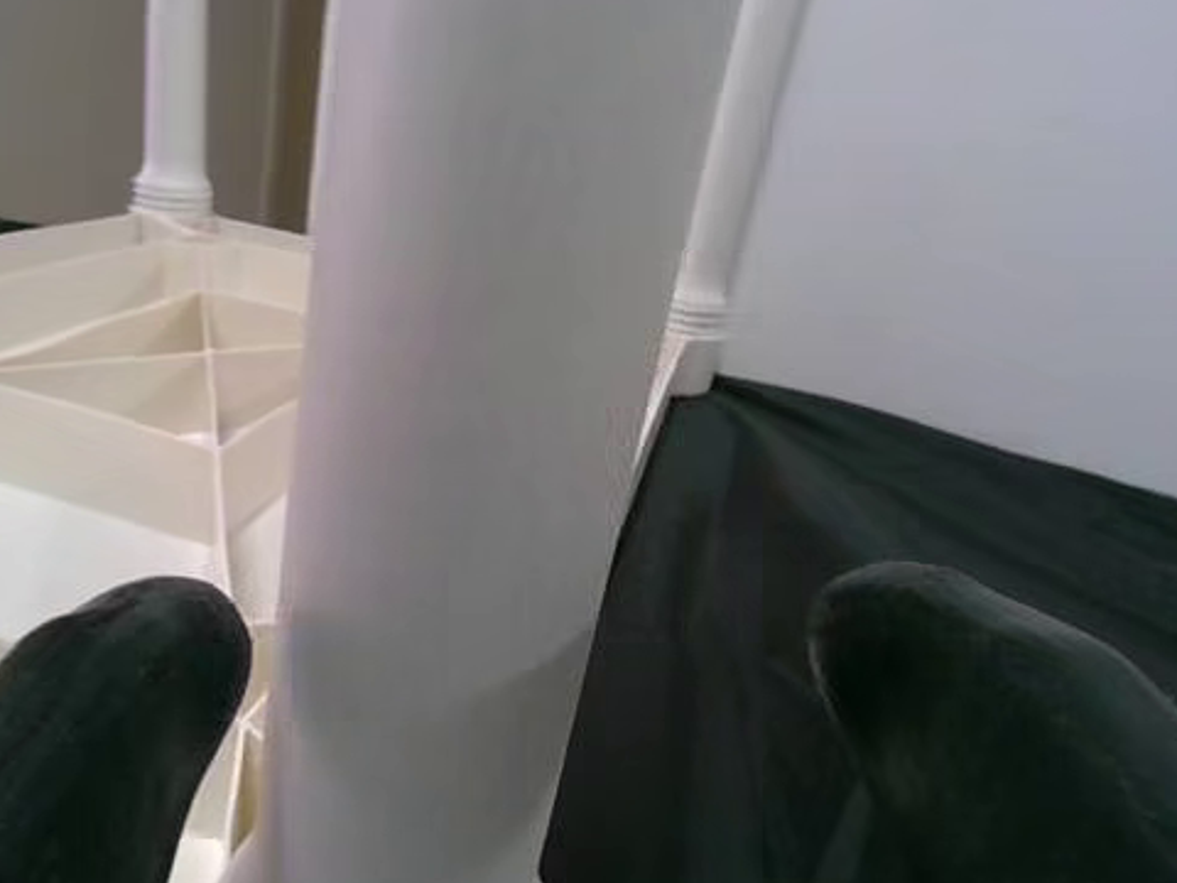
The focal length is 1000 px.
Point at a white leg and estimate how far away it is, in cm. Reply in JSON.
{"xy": [516, 118], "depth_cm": 7.6}
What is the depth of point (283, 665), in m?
0.10
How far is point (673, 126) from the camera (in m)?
0.08
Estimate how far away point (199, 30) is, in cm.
57.4
